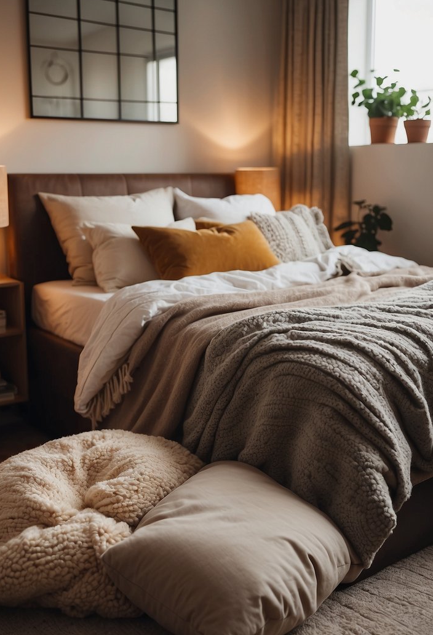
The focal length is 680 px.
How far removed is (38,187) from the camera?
3.38 metres

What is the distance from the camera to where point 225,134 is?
434cm

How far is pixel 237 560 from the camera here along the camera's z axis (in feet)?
4.92

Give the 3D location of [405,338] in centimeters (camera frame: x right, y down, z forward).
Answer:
(56, 6, 205)

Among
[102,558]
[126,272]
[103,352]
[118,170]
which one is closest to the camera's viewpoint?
[102,558]

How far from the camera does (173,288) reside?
8.69 feet

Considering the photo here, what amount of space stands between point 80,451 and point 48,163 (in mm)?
1949

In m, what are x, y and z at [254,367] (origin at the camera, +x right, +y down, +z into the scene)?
(0.11, 0.14, 1.97)

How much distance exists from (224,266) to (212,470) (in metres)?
1.40

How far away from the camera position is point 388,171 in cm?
415

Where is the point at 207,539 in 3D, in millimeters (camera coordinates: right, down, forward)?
(-20, 506, 1554)

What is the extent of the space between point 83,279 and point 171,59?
60.1 inches

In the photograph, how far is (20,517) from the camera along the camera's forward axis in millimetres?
1793

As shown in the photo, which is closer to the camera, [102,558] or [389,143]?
[102,558]

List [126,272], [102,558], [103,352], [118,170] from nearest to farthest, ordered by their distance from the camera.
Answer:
[102,558], [103,352], [126,272], [118,170]

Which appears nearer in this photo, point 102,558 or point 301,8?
point 102,558

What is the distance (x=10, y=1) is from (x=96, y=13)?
0.47m

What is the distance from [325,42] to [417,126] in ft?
2.66

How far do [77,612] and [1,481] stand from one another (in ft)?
1.45

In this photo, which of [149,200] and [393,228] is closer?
[149,200]

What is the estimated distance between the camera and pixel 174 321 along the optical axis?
239cm

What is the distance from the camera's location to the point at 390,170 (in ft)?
13.6

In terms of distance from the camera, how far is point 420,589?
1870 millimetres
